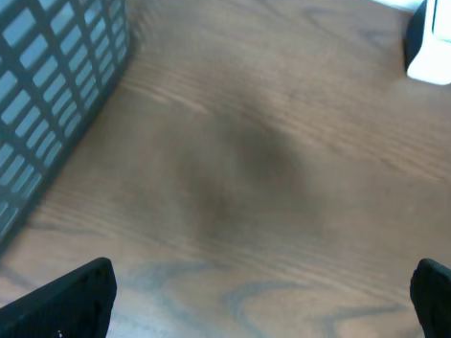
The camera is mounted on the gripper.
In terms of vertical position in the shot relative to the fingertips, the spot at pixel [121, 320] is further down.
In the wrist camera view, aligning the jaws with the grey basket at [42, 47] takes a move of 165 millimeters left and 51 millimeters up.
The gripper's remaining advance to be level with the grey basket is 174 millimeters.
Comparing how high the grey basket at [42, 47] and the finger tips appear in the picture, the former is higher.
